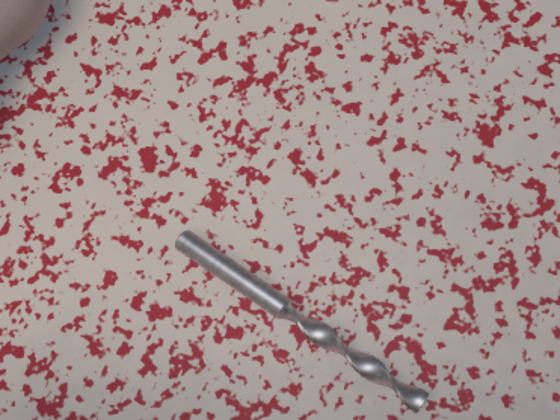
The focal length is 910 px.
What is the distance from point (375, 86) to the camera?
0.190 metres

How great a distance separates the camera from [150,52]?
20.2 centimetres

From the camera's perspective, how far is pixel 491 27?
0.190 metres

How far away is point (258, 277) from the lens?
18.3cm

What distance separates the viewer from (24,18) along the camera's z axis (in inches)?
7.53

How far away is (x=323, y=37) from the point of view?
7.72 inches

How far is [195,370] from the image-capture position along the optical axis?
17.9 cm

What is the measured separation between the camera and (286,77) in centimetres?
19.5

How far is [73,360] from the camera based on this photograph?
0.185 meters
